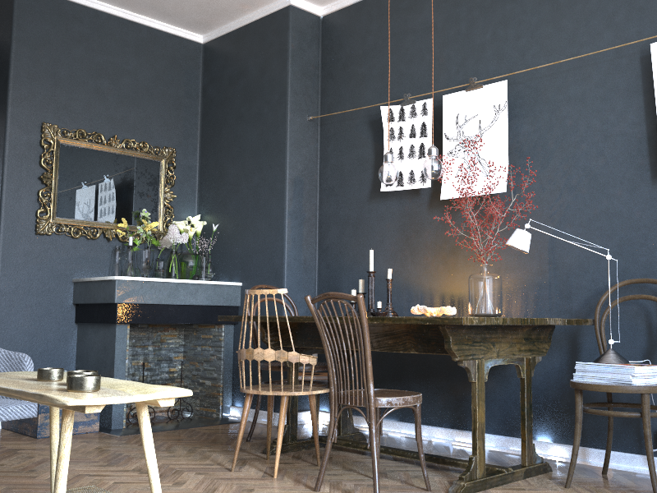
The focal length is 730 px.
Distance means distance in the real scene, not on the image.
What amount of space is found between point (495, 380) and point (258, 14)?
3200 millimetres

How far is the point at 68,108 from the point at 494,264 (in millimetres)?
3155

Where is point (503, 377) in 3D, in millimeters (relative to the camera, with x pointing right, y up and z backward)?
(979, -731, -4046)

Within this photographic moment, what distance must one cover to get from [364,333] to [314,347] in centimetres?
89

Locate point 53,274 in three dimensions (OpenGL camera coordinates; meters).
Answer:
(-1.87, -0.19, -5.03)

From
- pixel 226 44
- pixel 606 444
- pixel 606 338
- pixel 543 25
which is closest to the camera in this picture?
pixel 606 444

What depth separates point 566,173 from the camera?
3.86m

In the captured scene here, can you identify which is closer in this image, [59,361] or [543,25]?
[543,25]

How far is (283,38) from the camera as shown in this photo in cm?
523

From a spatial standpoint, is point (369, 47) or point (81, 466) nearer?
point (81, 466)

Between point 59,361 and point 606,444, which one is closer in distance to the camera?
point 606,444

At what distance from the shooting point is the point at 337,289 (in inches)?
199

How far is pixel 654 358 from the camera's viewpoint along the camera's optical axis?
3.45m

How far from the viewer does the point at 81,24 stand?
5.28 metres

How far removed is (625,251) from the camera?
359 cm

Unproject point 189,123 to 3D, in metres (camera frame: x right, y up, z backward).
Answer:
(-1.11, 0.98, -5.86)

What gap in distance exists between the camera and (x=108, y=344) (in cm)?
478

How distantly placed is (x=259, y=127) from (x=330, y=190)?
0.72m

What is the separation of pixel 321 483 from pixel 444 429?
4.73 ft

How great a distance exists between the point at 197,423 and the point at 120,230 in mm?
1479

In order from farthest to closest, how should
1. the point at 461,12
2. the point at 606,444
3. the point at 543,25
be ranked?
the point at 461,12
the point at 543,25
the point at 606,444

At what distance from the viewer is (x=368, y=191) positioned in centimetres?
492

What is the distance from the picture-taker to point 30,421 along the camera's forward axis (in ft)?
14.4
